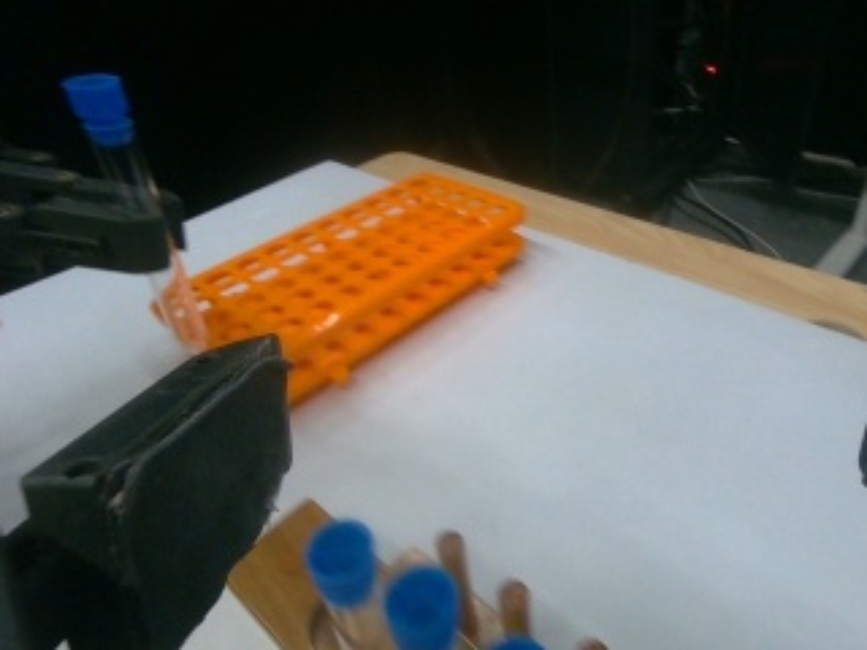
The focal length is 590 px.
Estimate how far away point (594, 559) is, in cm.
26.7
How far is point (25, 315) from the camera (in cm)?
46.3
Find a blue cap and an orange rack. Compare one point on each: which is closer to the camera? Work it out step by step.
Blue cap: at (340, 548), depth: about 14.0 cm
Orange rack: at (348, 277), depth: about 38.3 cm
Depths: 14.0 < 38.3
Answer: blue cap
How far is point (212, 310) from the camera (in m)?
0.363
